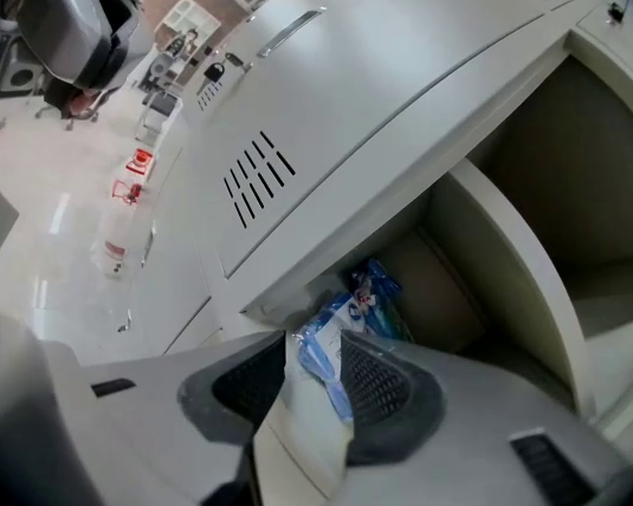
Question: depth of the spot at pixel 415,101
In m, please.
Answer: 0.074 m

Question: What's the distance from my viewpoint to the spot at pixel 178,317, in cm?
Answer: 19.3 cm

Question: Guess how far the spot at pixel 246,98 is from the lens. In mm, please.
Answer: 149 mm

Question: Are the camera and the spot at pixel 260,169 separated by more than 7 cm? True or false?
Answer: true

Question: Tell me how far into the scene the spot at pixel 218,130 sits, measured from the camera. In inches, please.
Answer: 6.7 in

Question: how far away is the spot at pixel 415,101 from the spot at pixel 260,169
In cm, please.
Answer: 11.6 cm

